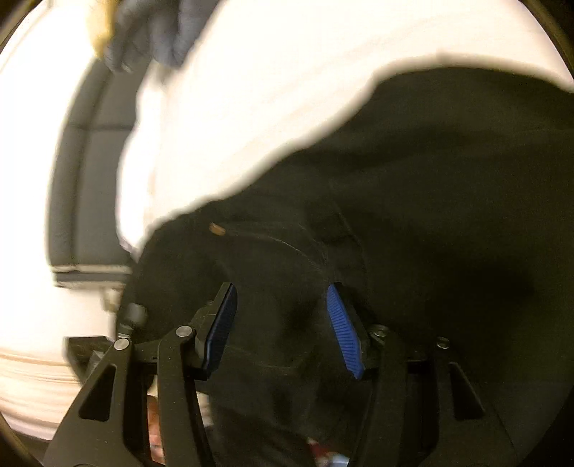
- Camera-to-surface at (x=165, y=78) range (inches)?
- Approx. 29.7 inches
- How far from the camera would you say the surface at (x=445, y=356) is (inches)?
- Approx. 2.5 inches
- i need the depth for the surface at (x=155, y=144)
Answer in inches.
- Approx. 31.0 inches
